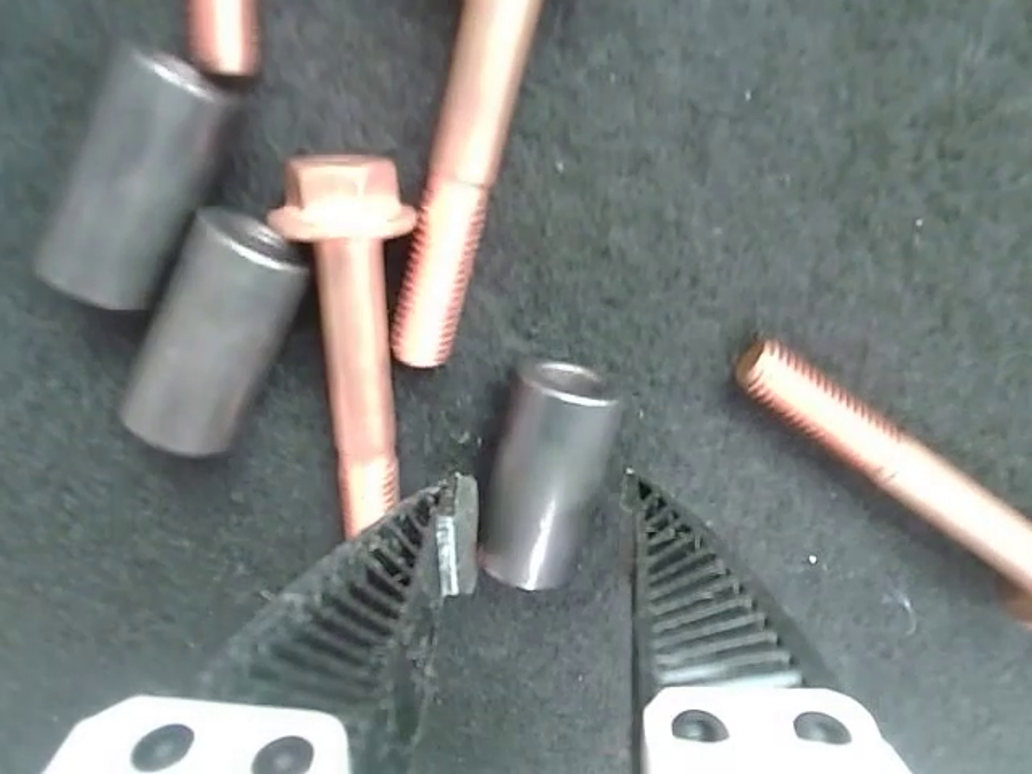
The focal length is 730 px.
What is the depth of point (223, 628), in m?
0.150
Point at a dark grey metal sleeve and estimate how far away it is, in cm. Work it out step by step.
Location: (549, 471)
Edge pixels: (519, 587), (576, 365)
Apparent size = √((576 - 519)² + (587 - 365)²) = 229 px
Physical size ≈ 4.0 cm
Depth = focal length · physical size / apparent size = 730 · 4.0 / 229 = 12.8 cm
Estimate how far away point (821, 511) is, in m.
0.141
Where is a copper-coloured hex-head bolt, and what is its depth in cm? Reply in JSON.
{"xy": [357, 345], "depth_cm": 11.8}
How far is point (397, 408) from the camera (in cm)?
13.5
